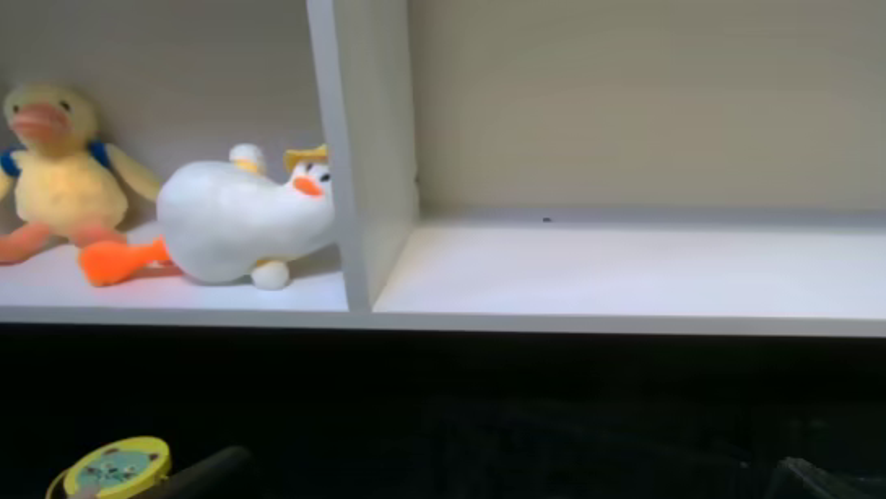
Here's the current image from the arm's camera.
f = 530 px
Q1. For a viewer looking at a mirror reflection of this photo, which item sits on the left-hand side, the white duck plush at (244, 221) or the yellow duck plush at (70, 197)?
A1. the white duck plush

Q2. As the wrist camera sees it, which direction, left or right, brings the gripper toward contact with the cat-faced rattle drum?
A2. left

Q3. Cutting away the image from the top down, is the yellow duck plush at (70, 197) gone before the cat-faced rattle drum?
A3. yes

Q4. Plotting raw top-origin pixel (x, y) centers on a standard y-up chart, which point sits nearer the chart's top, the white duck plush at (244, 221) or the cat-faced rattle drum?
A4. the cat-faced rattle drum

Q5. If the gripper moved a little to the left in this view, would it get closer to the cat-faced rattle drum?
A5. yes

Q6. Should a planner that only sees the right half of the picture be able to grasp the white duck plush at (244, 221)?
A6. no

